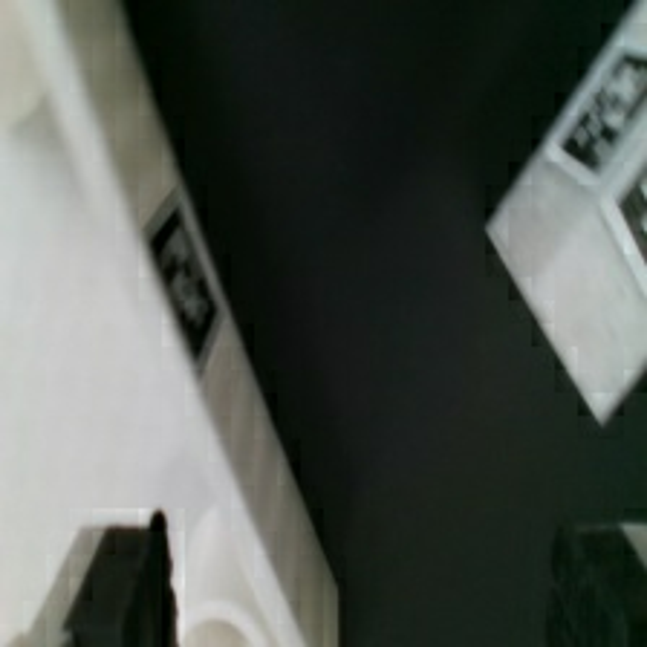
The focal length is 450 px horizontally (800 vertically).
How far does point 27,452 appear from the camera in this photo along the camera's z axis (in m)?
0.15

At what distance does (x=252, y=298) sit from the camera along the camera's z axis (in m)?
0.14

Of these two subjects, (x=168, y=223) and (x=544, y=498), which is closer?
(x=168, y=223)

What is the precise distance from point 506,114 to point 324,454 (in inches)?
3.14

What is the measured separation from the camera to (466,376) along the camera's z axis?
144 millimetres

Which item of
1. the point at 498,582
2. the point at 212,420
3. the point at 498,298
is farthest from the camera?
the point at 498,582

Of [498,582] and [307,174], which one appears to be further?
[498,582]

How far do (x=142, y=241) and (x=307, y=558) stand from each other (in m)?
0.07

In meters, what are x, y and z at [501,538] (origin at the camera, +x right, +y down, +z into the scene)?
(0.059, 0.042, 0.157)

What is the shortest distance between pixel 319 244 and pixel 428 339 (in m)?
0.04

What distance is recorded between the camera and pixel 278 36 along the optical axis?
0.401 feet

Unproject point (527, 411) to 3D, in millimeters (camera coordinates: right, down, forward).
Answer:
(64, 17, 146)

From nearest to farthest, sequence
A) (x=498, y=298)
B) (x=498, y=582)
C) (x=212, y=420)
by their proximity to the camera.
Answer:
(x=212, y=420)
(x=498, y=298)
(x=498, y=582)

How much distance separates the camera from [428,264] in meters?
0.14

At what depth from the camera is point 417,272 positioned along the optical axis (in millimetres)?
137

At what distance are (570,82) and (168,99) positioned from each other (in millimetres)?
110

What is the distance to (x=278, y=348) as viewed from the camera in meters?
0.14

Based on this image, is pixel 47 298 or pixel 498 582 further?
pixel 498 582

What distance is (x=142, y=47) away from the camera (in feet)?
0.40

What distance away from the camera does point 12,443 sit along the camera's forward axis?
147 millimetres

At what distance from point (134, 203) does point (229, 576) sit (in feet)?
0.23

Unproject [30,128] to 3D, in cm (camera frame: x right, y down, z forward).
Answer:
(-8.2, -2.9, 12.6)
